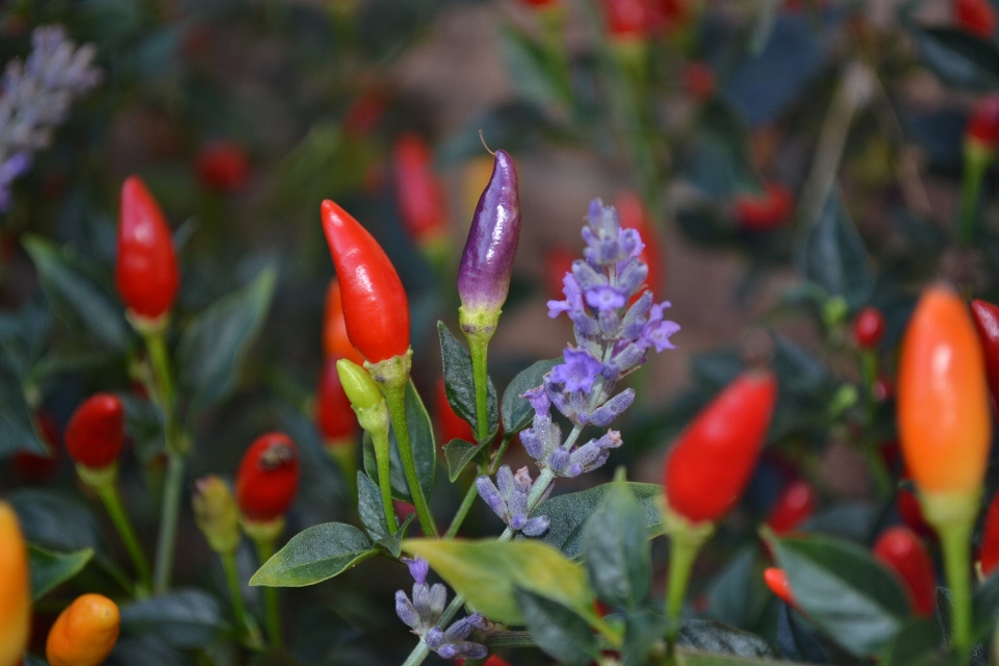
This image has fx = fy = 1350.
- distance from camera to the ripening pepper @ (944, 401) in cm? Format: JSON
- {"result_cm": 15.9}
- distance from camera to the green leaf @ (505, 574) in cm? Format: JSON
- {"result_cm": 17.3}
- distance from camera to the red chili pepper @ (367, 287) in cm? Format: JSON
- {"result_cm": 19.4}
